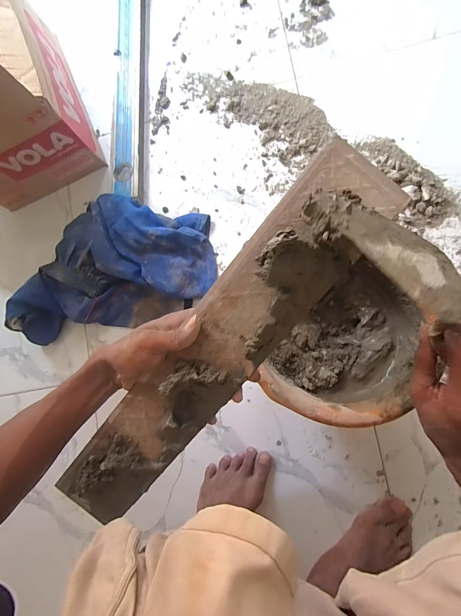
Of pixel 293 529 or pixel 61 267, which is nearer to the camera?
pixel 293 529

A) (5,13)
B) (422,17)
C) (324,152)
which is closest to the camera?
(324,152)

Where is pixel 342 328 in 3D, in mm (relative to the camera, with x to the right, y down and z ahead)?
(169, 30, 456)

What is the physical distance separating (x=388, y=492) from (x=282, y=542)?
40.0 cm

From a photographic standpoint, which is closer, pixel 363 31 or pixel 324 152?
pixel 324 152

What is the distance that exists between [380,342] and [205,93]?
57.0 cm

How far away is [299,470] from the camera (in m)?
0.517

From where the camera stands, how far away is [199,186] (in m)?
0.592

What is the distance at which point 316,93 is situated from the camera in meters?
0.567

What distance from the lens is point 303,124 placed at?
0.564m

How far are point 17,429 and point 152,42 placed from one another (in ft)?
2.425

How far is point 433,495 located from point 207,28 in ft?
3.086

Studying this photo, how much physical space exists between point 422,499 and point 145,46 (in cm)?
97.0

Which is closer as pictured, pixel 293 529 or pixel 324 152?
pixel 324 152

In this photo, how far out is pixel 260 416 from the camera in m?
0.534

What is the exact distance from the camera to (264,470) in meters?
0.510

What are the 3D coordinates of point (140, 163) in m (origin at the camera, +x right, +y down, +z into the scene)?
(-0.178, -0.286, 0.602)

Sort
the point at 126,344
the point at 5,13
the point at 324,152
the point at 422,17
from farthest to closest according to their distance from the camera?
the point at 422,17 > the point at 5,13 > the point at 126,344 > the point at 324,152

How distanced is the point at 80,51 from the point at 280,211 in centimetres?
73.0

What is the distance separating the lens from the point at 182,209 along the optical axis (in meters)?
0.596

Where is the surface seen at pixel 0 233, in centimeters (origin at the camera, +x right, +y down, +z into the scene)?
(-49.1, -15.8, 64.8)

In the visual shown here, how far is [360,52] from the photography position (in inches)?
22.12

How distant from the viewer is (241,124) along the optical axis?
0.588 metres
